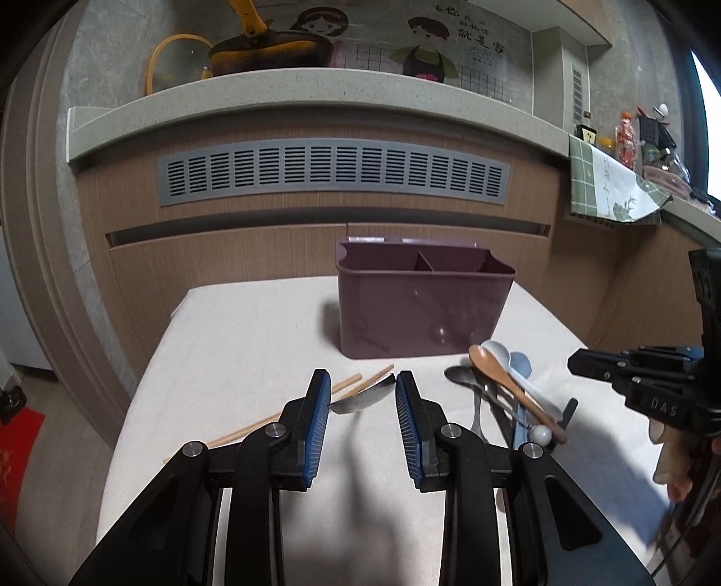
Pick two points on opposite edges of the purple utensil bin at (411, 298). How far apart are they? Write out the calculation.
Actual size ≈ 13.2 cm
Opposite edges: (425, 240), (425, 355)
Size in pixels = 355 − 240 = 115 px
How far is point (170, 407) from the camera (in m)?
0.21
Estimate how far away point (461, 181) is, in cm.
41.2
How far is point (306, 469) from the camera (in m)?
0.07
